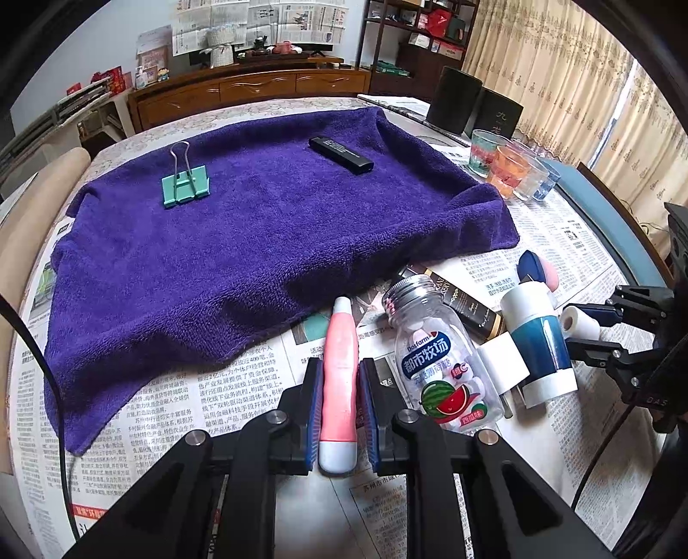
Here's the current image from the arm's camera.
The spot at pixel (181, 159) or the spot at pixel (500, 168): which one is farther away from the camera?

spot at pixel (500, 168)

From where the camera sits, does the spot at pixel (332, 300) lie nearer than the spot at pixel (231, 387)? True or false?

false

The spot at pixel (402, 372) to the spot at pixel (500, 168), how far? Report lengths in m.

0.266

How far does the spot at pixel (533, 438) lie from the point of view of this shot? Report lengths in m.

0.112

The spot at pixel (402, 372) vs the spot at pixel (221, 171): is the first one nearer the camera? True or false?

true

